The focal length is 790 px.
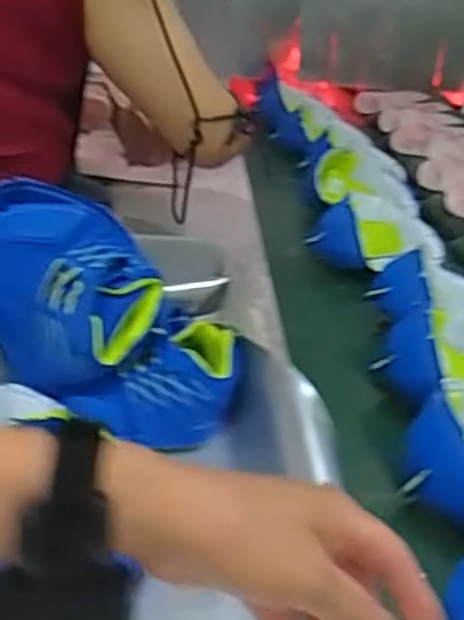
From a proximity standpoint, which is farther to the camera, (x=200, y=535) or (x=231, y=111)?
(x=231, y=111)

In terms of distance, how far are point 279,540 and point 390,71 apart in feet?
5.906

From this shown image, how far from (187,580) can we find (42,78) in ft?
2.360

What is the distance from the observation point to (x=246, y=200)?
4.457 ft

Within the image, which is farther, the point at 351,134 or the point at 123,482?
the point at 351,134

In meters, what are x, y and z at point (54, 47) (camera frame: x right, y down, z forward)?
(-0.200, -0.298, 0.899)

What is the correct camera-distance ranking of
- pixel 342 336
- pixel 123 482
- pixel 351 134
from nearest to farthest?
pixel 123 482
pixel 342 336
pixel 351 134

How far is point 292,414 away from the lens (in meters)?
0.685

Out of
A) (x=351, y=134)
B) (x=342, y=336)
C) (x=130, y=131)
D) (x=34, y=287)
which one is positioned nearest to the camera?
(x=34, y=287)

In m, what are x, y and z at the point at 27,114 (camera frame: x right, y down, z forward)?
(-0.226, -0.219, 0.890)

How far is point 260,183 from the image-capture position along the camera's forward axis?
61.85 inches

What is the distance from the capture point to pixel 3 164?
0.896m

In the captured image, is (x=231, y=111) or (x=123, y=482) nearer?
(x=123, y=482)

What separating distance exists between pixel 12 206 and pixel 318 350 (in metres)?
0.426

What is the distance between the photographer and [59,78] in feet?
3.056

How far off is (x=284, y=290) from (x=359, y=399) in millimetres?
309

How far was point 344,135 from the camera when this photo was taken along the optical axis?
5.300 ft

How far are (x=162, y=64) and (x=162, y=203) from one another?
1.761 ft

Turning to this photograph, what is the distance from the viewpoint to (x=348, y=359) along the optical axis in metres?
0.961

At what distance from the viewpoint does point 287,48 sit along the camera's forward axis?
76.57 inches

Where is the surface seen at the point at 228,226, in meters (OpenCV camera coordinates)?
(-0.004, -0.139, 1.295)

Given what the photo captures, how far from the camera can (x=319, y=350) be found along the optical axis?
101.7 cm

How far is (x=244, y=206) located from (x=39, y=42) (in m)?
0.533
